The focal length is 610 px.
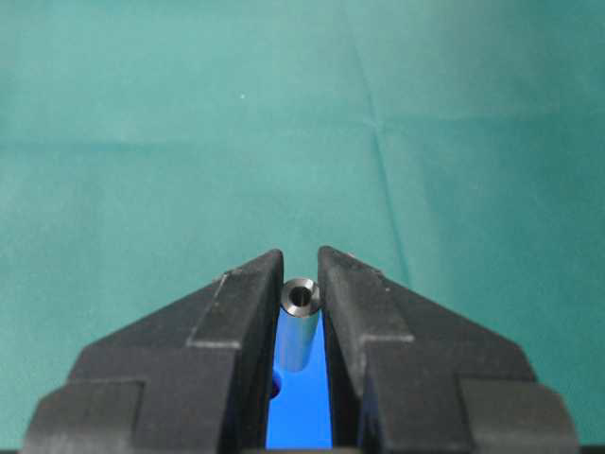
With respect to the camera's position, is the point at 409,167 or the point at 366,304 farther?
the point at 409,167

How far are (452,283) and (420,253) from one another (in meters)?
0.021

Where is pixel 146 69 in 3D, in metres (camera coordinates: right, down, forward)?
(-0.085, -0.093, 0.344)

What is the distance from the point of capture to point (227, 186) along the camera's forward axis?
1.017 ft

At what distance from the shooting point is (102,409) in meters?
0.074

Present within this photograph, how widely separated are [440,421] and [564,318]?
239 millimetres

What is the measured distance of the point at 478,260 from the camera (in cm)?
29.7

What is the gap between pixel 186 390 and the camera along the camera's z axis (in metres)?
0.077

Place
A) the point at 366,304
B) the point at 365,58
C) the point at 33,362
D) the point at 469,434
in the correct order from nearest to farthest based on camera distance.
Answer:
1. the point at 469,434
2. the point at 366,304
3. the point at 33,362
4. the point at 365,58

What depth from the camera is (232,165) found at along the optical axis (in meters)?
0.316

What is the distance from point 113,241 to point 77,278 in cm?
2.4

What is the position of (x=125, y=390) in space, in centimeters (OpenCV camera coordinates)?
(-2.2, 1.9, 7.7)

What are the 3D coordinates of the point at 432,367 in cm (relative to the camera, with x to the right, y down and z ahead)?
(1.8, 1.8, 8.3)

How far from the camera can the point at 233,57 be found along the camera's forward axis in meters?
0.351

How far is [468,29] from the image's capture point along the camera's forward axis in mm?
370

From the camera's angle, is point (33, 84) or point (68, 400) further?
point (33, 84)

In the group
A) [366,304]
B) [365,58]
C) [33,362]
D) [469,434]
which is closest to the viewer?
[469,434]

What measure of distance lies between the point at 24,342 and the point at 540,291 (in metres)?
0.236

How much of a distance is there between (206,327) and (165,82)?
27.1 centimetres

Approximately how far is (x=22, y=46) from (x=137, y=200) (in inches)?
5.01

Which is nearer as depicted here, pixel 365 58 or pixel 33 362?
pixel 33 362

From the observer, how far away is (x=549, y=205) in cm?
31.4

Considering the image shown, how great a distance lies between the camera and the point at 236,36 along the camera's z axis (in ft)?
1.176
